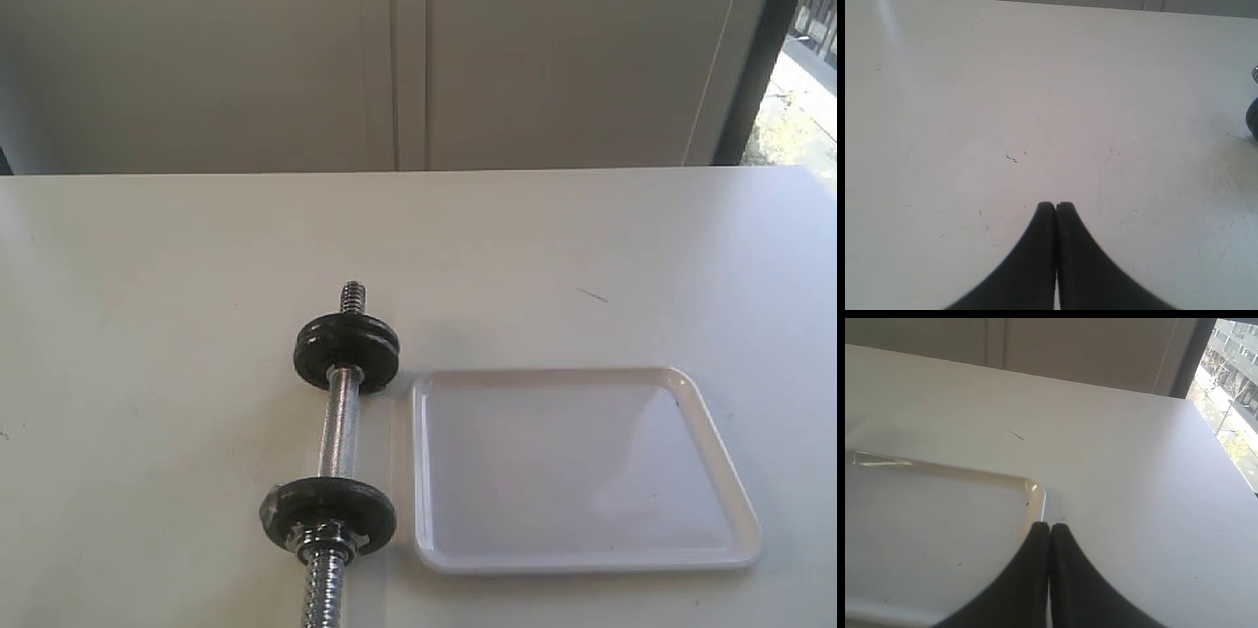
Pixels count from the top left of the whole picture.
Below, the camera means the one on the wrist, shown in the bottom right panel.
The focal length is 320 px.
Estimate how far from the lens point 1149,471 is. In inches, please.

17.5

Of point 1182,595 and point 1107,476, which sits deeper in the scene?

point 1107,476

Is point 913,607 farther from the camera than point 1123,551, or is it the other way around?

point 1123,551

